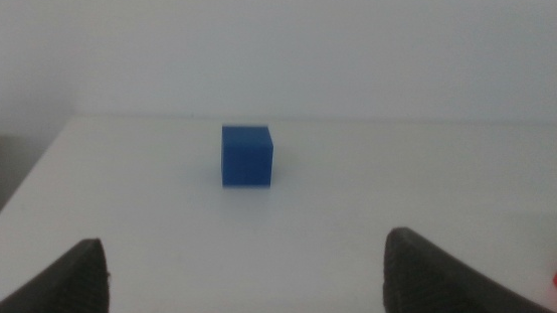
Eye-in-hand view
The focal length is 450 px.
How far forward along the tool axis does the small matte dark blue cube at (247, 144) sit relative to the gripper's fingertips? Approx. 338 millimetres.
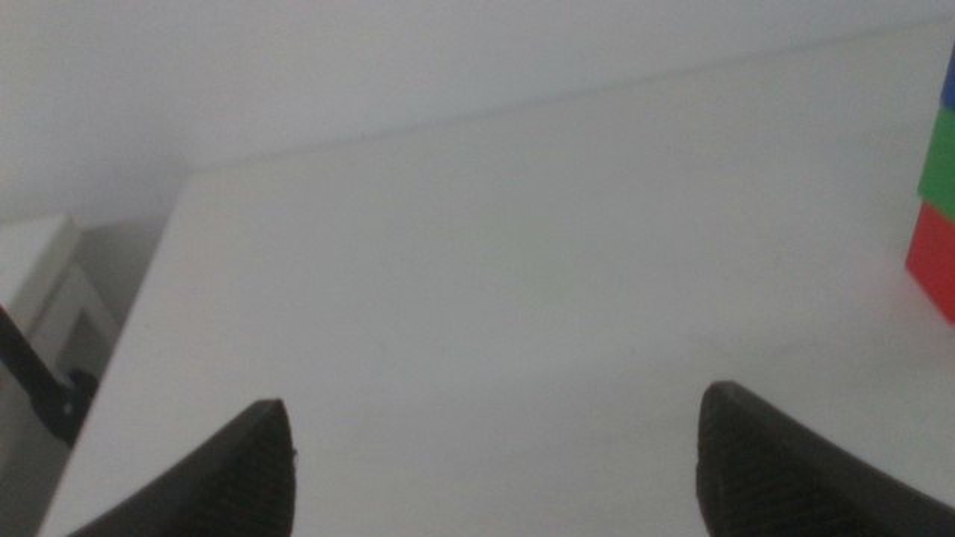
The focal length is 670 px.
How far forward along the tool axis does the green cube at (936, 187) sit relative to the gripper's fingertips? Approx. 221 millimetres.
